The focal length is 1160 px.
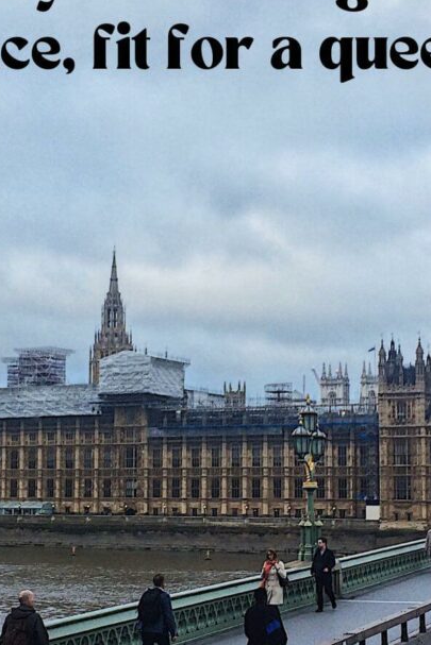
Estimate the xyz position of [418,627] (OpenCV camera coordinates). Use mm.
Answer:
(3734, 5614, 21332)

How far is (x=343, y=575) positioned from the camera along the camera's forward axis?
28476 mm

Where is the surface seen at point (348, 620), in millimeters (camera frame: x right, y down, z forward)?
(2714, 6082, 23652)

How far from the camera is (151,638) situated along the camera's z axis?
51.1 feet

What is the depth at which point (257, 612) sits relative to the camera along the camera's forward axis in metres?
16.0

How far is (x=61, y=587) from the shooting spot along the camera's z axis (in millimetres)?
63643

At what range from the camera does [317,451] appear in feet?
103

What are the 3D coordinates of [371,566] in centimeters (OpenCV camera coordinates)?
(419, 656, 3111)

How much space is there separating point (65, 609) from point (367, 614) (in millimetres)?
28202

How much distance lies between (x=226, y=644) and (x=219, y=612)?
1.30m

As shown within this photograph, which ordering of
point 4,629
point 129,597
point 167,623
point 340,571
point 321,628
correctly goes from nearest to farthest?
point 4,629 → point 167,623 → point 321,628 → point 340,571 → point 129,597

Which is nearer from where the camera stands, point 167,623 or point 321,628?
point 167,623

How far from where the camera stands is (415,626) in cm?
2267

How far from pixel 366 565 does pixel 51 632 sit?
15.7 m

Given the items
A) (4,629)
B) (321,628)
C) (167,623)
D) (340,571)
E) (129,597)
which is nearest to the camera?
(4,629)

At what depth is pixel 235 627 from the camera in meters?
22.1

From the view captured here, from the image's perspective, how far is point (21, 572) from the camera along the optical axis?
77034mm

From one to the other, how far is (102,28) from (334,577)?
53.0ft

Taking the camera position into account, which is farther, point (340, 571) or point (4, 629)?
point (340, 571)

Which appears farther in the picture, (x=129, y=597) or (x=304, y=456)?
(x=129, y=597)

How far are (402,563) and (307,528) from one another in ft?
17.1

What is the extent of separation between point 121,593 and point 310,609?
34.3 metres

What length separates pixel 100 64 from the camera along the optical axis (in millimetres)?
15978
